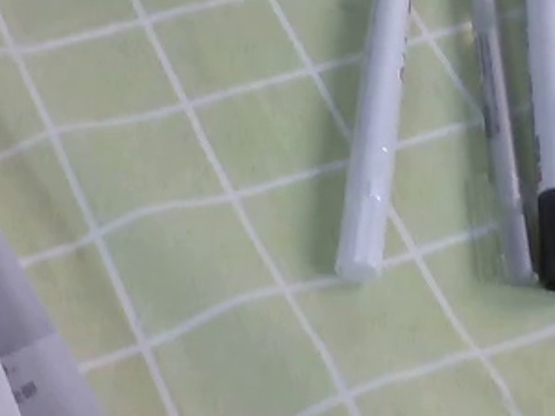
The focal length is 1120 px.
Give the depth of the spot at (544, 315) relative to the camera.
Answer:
Around 0.352 metres.
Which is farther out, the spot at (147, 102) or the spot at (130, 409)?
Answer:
Farther: the spot at (147, 102)
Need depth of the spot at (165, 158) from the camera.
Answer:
That's 0.369 metres.
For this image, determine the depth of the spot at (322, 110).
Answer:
The depth is 0.387 metres.
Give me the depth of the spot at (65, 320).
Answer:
It's roughly 0.335 metres from the lens.
